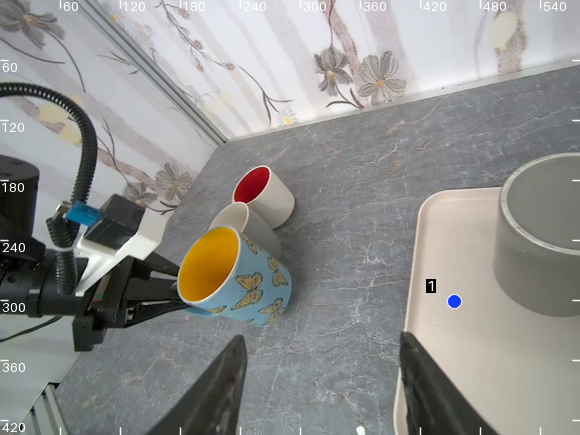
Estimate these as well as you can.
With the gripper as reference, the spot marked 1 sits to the right.
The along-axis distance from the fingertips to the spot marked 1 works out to 5 inches.
